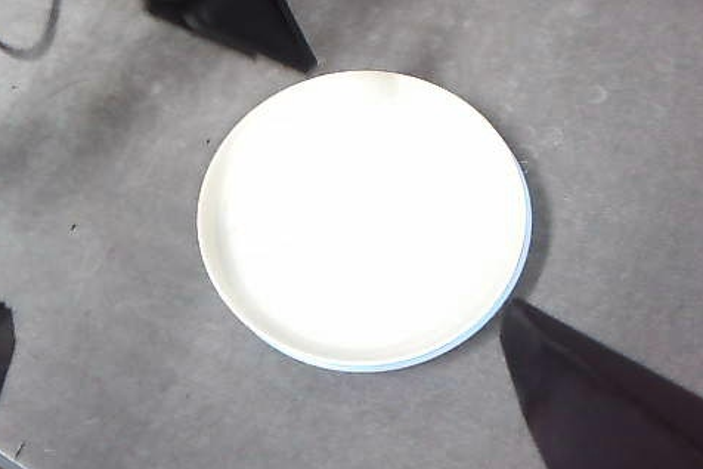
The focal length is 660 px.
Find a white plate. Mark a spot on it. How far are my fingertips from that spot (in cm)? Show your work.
Where the fingertips would meet: pixel (262, 322), depth ~ 12.3 cm
White plate: pixel (365, 219), depth ~ 43.7 cm
Ahead = object depth - fingertip depth = 43.7 - 12.3 = 31.4 cm
Right of the fingertips ~ 7.0 cm
Down from the fingertips ~ 0.8 cm
Straight-line distance = sqrt(ahead**2 + right**2 + down**2) = sqrt(31.4**2 + 7.0**2 + 0.8**2) = 32.2 cm
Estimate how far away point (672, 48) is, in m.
0.445
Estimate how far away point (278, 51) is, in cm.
39.0
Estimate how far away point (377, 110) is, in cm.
47.0
